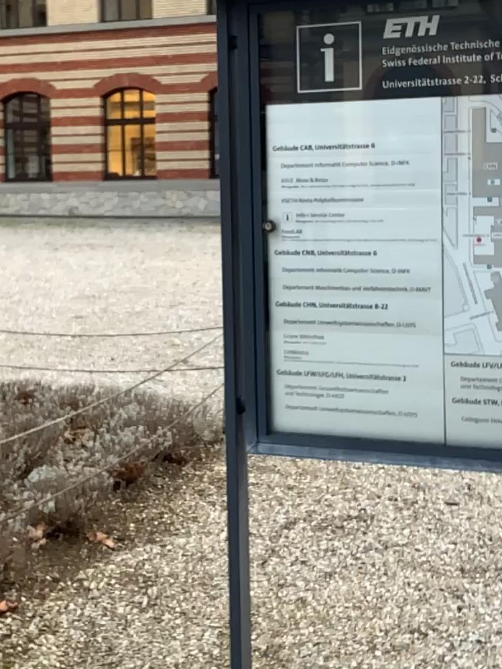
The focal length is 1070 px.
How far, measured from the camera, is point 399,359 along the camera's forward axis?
2.52 meters

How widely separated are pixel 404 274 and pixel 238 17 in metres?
0.72

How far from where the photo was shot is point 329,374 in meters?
2.58

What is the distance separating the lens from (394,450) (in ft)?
8.21

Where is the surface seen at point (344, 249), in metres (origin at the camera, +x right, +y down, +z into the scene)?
(0.22, -0.20, 2.52)

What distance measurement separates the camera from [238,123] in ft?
8.37

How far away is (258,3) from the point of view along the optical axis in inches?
96.9

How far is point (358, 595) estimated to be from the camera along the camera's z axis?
3742 mm

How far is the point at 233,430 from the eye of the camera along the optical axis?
2.61 m

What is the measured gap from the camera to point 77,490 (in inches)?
176

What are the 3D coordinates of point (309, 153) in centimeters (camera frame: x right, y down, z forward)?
(14, -43, 250)

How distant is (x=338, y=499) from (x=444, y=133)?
2525mm

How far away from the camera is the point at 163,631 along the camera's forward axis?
11.6ft

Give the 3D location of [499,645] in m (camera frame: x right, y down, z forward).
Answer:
(0.77, 0.95, 3.42)
